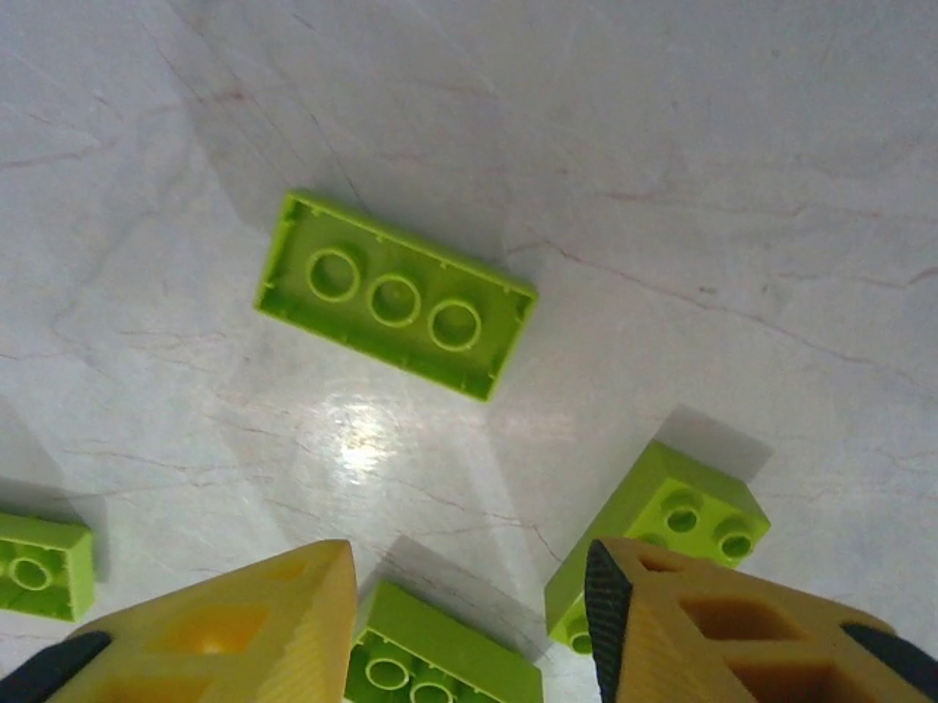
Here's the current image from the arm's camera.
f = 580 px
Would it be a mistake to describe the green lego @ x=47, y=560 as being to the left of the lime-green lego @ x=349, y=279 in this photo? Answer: no
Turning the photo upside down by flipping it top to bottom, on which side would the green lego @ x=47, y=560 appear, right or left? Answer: left
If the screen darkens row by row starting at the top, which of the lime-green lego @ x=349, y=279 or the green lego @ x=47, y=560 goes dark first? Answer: the lime-green lego
